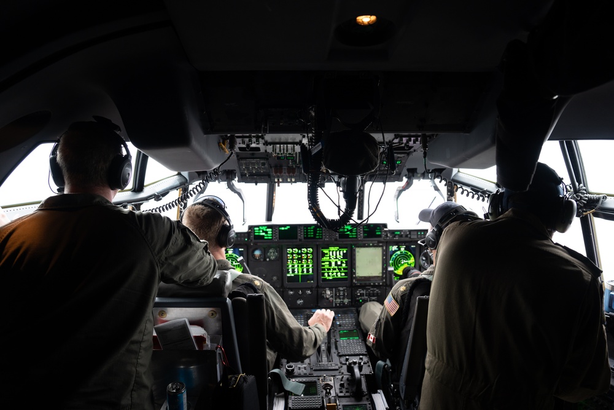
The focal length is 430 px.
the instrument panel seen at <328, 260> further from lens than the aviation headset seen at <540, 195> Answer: yes
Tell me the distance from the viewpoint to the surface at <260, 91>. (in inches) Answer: 55.1 in
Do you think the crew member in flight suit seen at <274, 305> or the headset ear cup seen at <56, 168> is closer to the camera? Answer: the headset ear cup
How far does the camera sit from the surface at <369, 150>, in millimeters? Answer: 1371 mm
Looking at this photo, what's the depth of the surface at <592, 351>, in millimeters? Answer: 1088 mm
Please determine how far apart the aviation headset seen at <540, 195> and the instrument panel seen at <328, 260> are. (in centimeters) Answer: 170.0 cm
